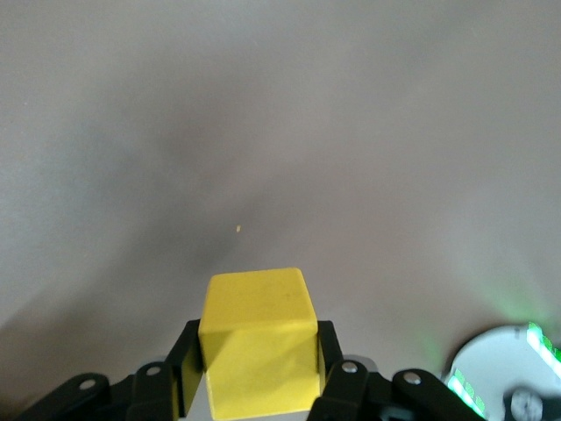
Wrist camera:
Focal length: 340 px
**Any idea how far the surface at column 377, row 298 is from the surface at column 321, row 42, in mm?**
That's roughly 349 millimeters.

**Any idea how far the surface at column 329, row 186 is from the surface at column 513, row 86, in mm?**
That's roughly 222 millimeters.

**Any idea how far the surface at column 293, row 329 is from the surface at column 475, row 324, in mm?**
That's roughly 545 millimeters.

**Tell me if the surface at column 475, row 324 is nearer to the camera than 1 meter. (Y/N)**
Y

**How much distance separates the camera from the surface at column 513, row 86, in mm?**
Looks like 359 millimeters.

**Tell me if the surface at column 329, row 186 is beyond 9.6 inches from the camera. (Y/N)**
Y

